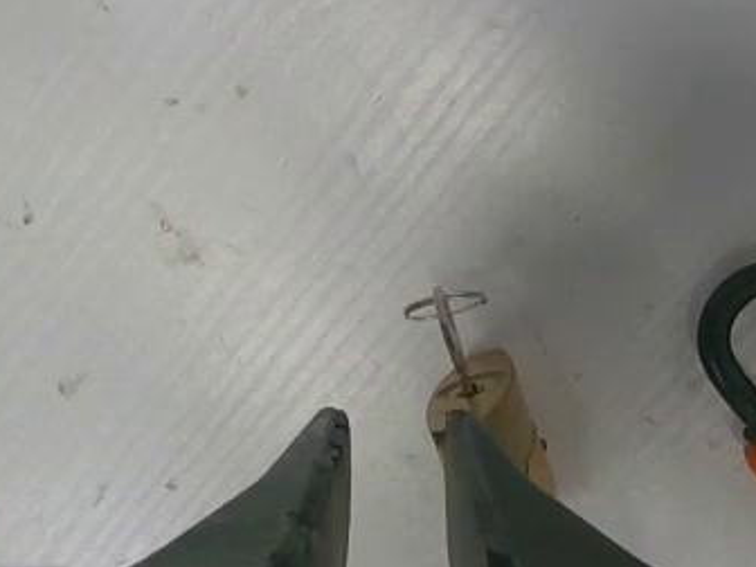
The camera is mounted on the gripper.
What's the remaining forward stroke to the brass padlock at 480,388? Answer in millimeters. Roughly 21 mm.
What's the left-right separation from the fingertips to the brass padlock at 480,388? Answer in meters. Looks like 0.016 m right.
